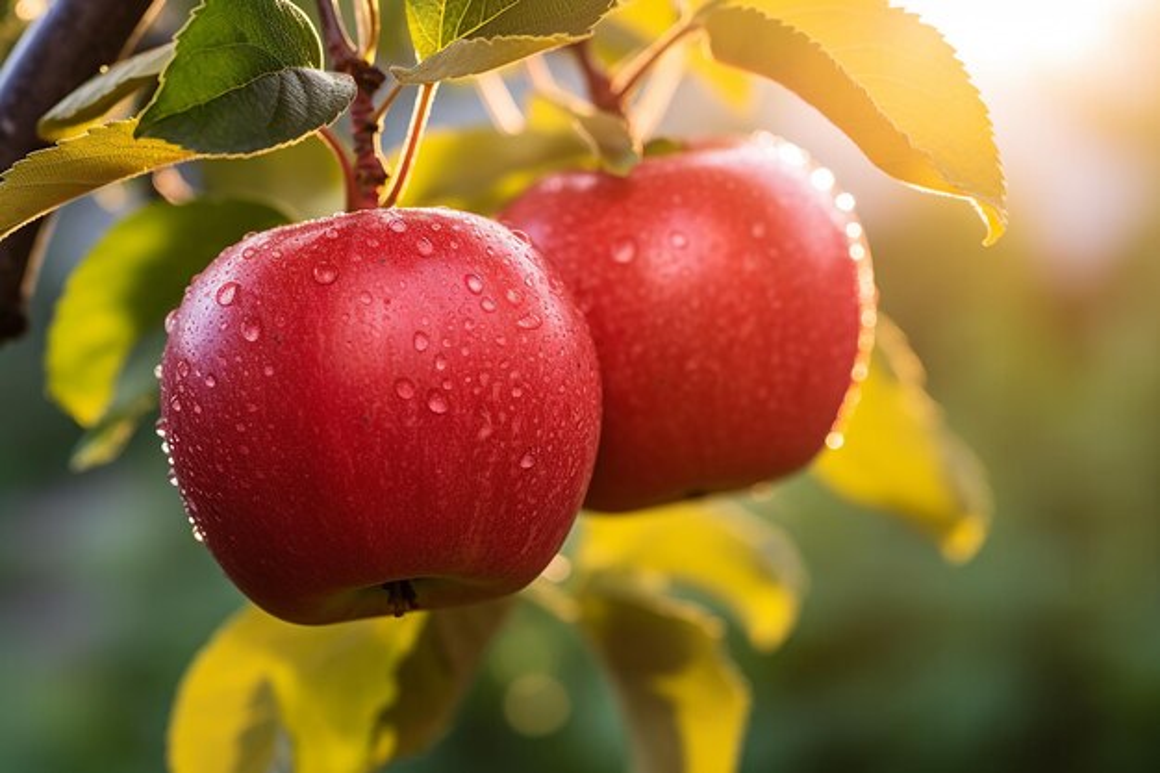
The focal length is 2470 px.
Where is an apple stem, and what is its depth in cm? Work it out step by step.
Location: (412, 143)
Edge pixels: (390, 206), (430, 84)
Size in the image = sqrt((430 - 390)^2 + (206 - 84)^2) = 128 px
True size ≈ 2.3 cm
Depth = focal length * true size / size in the image = 2470 * 2.3 / 128 = 44.4 cm
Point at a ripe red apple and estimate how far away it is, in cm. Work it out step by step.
Location: (380, 414)
Edge pixels: (162, 429), (599, 395)
Size in the image = sqrt((599 - 162)^2 + (429 - 395)^2) = 438 px
True size ≈ 7.5 cm
Depth = focal length * true size / size in the image = 2470 * 7.5 / 438 = 42.3 cm
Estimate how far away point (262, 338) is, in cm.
42.1
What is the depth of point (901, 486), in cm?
63.4
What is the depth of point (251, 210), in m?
0.522
